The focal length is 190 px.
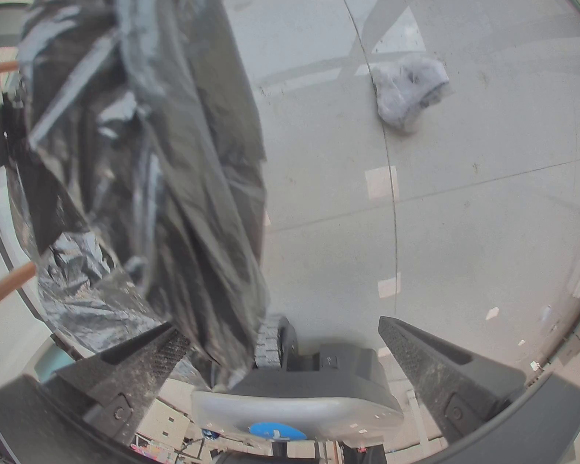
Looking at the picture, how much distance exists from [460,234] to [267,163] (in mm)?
416

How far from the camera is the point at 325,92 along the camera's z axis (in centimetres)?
24.6

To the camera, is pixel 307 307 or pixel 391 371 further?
pixel 391 371

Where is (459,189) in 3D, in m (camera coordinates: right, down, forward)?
(0.326, -0.079, 0.284)

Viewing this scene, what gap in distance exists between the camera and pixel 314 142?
28.1 cm

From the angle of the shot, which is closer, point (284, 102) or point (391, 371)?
point (284, 102)

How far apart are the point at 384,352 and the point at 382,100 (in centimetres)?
65.4

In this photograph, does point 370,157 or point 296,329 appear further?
point 296,329

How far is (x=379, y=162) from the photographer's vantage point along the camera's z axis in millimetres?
284

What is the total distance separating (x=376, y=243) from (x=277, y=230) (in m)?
0.189

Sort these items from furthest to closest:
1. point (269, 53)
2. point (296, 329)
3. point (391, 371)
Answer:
point (391, 371)
point (296, 329)
point (269, 53)

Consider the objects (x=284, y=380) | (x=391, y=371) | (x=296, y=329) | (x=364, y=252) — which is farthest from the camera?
(x=391, y=371)

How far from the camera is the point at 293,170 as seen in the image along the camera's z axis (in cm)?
30.2

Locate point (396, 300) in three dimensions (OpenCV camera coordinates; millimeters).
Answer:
(253, 164, 401)

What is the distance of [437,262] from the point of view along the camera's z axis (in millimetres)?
351

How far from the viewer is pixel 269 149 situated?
0.290 m

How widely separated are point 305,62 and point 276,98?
0.240 ft

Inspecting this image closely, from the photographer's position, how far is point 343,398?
23.7 cm

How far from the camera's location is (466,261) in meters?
0.344

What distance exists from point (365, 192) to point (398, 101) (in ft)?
0.498

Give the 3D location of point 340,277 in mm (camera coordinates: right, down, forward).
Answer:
(105, 96, 384)

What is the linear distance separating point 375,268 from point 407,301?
147 mm

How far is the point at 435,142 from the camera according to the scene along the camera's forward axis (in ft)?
0.843
